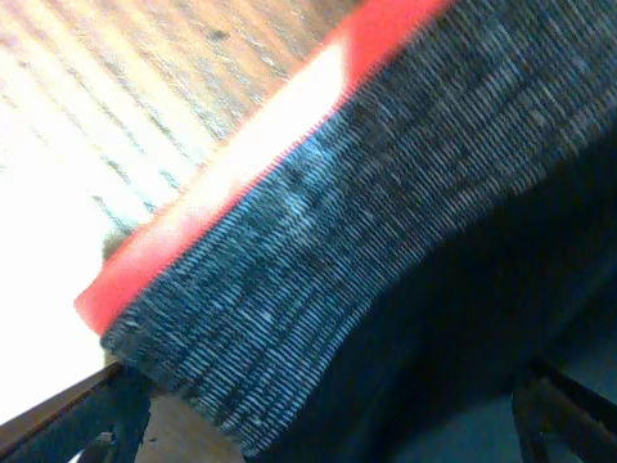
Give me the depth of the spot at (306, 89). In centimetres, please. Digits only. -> 8.3
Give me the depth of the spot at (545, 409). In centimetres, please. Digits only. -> 7.8
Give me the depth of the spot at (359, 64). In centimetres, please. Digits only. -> 8.2
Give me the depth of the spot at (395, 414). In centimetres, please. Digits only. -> 10.4
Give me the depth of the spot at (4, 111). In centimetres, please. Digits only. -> 8.6
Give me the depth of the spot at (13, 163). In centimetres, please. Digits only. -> 8.8
